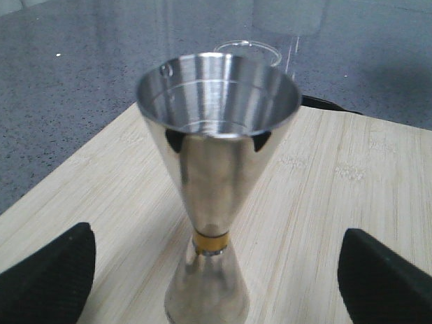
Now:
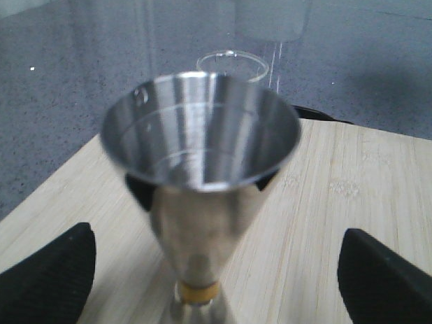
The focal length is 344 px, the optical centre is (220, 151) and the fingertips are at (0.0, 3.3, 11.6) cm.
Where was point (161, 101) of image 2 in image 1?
[183, 76]
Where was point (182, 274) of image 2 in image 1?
[199, 223]
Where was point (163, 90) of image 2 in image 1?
[186, 67]
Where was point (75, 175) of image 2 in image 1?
[99, 151]
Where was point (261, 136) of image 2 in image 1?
[265, 107]
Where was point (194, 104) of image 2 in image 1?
[212, 80]
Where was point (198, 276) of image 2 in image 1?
[211, 225]
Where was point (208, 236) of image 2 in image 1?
[222, 182]
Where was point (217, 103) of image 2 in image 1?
[231, 80]
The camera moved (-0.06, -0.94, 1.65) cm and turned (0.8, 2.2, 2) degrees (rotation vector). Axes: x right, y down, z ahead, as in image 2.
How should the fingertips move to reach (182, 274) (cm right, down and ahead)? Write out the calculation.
Same point in image 1: (199, 223)
Lens distortion: small
With the camera's turn undone = (199, 223) rotated by (-0.8, -2.2, -2) degrees = (188, 229)
Disparity in y = 229 - 274 = -45 px
Pixels from centre = 229 - 151 = 78 px
Depth = (focal length · move down - pixels from centre · move ahead) / disparity = (344 · (-0.94) - 78 · 1.65) / (-45) = (-323.36 - 128.7) / (-45) = -452.06 / (-45) = 10.0 cm
Right of the camera = (x - centre x) · depth / focal length = (182 - 220) · 10.0 / 344 = -1.1 cm
Down from the camera = (y - centre y) · depth / focal length = (274 - 151) · 10.0 / 344 = 3.6 cm
From the fingertips = (right, down, depth) - fingertips = (-1.1, 3.6, 10.0) - (0.0, 3.3, 11.6) = (-1.1, 0.3, -1.6) cm
Would the fingertips close on that exact spot? yes
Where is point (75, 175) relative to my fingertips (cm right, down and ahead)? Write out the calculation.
Same point in image 1: (99, 151)
Lens distortion: small
With the camera's turn undone = (99, 151) rotated by (-0.8, -2.2, -2) degrees = (84, 160)
Disparity in y = 160 - 175 = -15 px
Pixels from centre = 160 - 151 = 9 px
Depth = (focal length · move down - pixels from centre · move ahead) / disparity = (344 · (-0.94) - 9 · 1.65) / (-15) = (-323.36 - 14.85) / (-15) = -338.21 / (-15) = 22.5 cm
Right of the camera = (x - centre x) · depth / focal length = (75 - 220) · 22.5 / 344 = -9.5 cm
Down from the camera = (y - centre y) · depth / focal length = (175 - 151) · 22.5 / 344 = 1.6 cm
From the fingertips = (right, down, depth) - fingertips = (-9.5, 1.6, 22.5) - (0.0, 3.3, 11.6) = (-9.5, -1.7, 10.9) cm
Would the fingertips close on that exact spot? no
